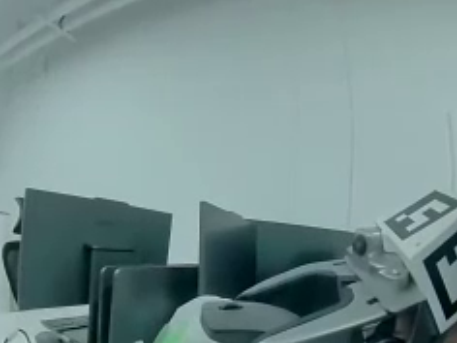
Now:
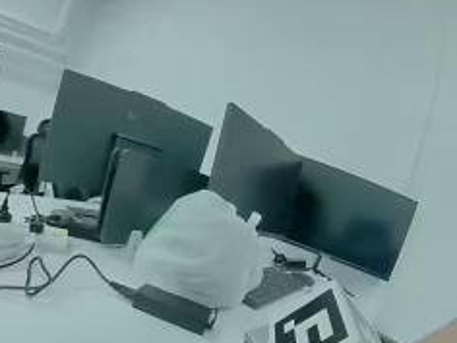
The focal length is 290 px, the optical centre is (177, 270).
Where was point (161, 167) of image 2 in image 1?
[143, 271]
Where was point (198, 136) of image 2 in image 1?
[159, 226]
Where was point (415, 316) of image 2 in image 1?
hidden
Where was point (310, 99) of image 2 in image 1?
[242, 161]
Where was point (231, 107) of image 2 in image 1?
[205, 206]
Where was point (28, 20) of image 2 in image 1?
out of view
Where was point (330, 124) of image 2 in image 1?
[265, 181]
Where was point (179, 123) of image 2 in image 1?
[141, 218]
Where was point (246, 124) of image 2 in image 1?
[217, 216]
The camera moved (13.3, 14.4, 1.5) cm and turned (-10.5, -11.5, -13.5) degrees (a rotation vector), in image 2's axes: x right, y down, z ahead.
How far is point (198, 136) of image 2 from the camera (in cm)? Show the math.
Same point in image 1: (159, 226)
Lens distortion: too large to triangulate
Depth ≈ 96.1 cm
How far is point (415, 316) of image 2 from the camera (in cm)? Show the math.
Same point in image 1: hidden, so can't triangulate
Depth ≈ 104.3 cm
